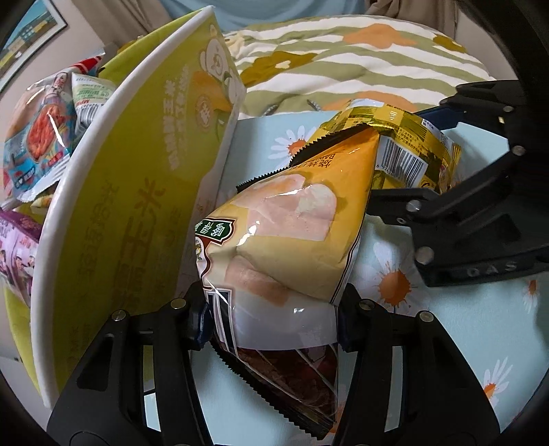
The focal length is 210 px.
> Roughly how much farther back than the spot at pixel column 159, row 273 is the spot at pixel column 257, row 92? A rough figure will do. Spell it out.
Thirty-six centimetres
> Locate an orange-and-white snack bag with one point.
column 284, row 246
